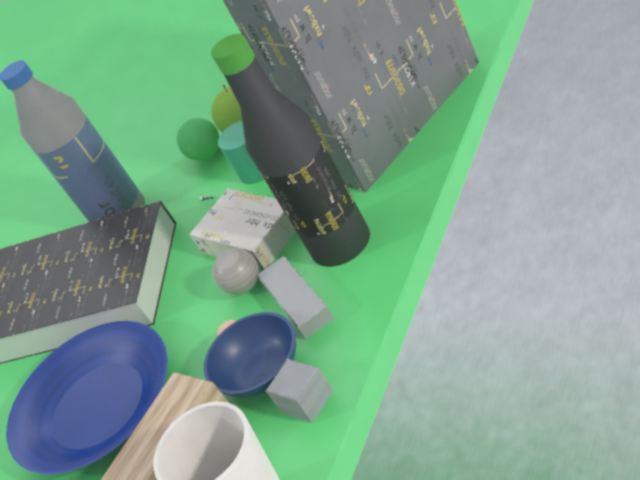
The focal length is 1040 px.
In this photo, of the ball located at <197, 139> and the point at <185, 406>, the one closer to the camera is the point at <185, 406>.
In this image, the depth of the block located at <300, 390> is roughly 81 centimeters.
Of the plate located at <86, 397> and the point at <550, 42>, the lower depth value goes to the plate located at <86, 397>.
